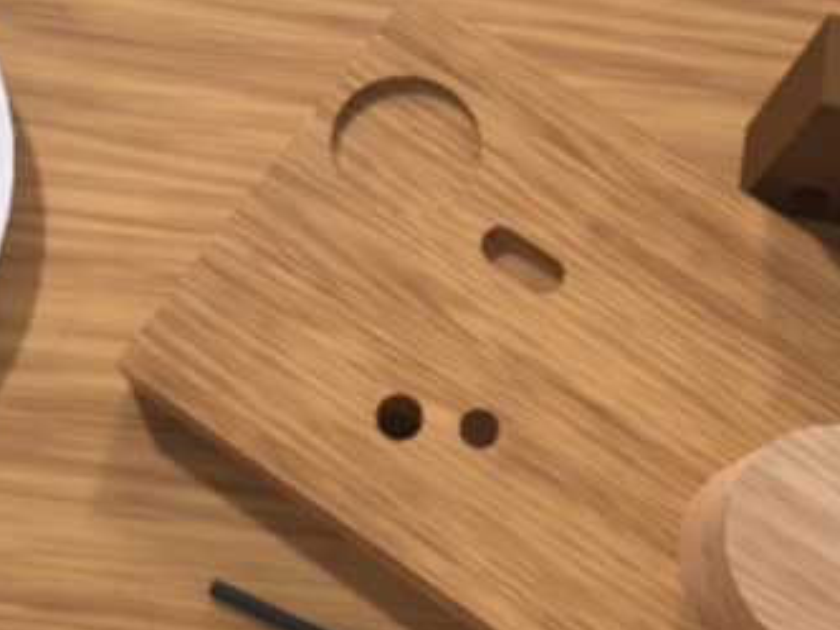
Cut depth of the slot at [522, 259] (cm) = 0.7
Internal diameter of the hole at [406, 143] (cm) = 4.2
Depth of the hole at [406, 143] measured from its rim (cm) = 0.5
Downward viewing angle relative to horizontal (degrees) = 73
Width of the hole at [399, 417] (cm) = 1.3
